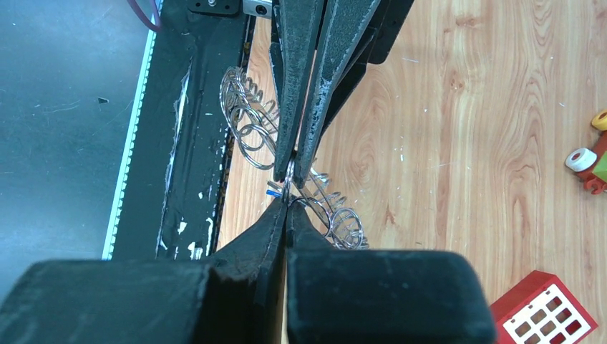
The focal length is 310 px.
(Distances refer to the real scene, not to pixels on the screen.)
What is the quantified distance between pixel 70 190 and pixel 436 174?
0.46m

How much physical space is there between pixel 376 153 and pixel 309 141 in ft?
0.93

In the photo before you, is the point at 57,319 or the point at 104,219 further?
the point at 104,219

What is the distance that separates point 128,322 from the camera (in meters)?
0.03

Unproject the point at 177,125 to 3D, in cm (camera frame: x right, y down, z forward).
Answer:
(-15.7, -5.7, 39.2)

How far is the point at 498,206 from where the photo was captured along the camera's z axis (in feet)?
1.22

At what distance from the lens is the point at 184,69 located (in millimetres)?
403

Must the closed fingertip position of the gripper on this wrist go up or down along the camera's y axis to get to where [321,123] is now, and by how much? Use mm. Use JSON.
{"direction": "up", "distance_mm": 35}

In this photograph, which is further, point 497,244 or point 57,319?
point 497,244

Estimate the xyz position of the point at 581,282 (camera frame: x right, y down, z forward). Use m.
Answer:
(0.329, 0.132, 0.357)

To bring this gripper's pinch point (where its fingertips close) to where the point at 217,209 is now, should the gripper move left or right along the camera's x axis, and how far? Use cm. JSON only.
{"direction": "left", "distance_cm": 9.7}

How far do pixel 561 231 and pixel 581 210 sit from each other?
0.04 meters

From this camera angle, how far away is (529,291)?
334 mm

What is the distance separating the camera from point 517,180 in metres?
0.38

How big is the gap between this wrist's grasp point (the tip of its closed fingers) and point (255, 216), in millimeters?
235

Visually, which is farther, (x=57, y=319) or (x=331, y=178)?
(x=331, y=178)

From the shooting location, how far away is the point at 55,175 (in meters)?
0.39

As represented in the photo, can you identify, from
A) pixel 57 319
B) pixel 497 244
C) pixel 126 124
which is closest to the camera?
pixel 57 319

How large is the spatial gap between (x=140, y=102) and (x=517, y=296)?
1.668 feet

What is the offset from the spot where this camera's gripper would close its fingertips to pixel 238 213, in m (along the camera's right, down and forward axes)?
(-0.069, 0.035, 0.227)

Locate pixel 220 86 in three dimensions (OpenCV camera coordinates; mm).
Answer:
(-105, -110, 402)

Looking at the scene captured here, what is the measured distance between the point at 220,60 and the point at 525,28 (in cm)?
41.0

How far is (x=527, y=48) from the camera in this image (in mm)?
402

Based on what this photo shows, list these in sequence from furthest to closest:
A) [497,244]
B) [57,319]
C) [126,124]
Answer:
[126,124] > [497,244] > [57,319]

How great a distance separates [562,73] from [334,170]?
0.33 metres

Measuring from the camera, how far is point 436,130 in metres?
0.39

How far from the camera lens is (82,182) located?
384mm
